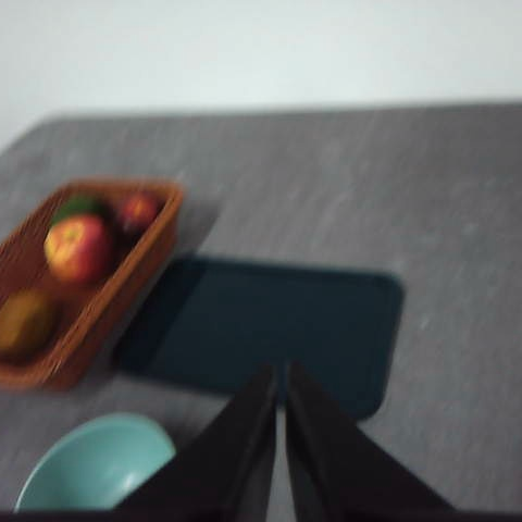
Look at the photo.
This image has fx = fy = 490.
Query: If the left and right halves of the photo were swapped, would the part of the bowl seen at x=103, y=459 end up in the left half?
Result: no
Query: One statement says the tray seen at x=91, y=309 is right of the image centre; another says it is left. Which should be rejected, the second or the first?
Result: the first
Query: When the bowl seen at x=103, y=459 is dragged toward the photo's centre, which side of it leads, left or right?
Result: right
